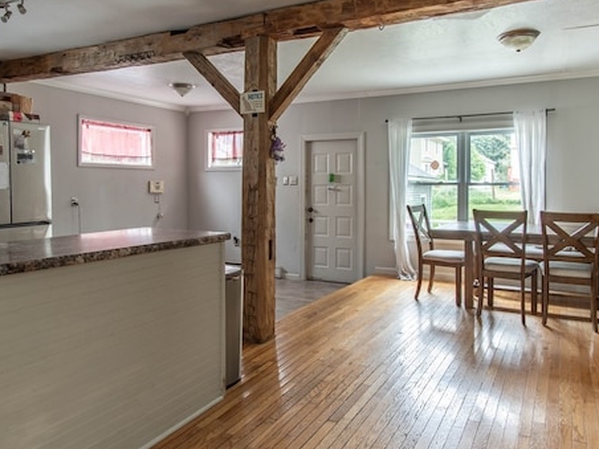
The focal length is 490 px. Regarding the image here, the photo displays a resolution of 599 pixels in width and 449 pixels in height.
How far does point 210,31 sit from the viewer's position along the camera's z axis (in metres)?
3.82

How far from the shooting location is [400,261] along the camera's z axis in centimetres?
628

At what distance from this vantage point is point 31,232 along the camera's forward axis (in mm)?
4460

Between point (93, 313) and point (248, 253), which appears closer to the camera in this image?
point (93, 313)

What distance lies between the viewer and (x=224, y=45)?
3793mm

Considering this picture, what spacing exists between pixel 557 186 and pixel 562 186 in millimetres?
52

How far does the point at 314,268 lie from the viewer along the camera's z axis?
6.87 metres

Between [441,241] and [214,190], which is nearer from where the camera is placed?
[441,241]

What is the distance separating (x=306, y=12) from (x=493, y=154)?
340cm

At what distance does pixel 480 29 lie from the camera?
398 cm

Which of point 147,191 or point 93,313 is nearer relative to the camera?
point 93,313

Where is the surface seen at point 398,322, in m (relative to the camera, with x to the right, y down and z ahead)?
(0.85, 0.85, 4.22)

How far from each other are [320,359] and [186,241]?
55.8 inches

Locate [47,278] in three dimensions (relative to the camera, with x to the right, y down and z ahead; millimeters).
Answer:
(-878, 190, 1706)

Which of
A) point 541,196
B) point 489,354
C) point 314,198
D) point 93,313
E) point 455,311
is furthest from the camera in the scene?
point 314,198

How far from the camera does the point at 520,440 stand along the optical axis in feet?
7.23

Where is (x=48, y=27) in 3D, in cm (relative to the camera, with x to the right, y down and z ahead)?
(-201, -157, 400)

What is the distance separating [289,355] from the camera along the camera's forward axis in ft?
11.0

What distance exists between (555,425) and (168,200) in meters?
6.19

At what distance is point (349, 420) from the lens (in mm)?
2409

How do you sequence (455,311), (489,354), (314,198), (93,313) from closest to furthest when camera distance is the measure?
(93,313) < (489,354) < (455,311) < (314,198)

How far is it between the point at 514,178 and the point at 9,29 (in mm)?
5259

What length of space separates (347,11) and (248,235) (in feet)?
5.42
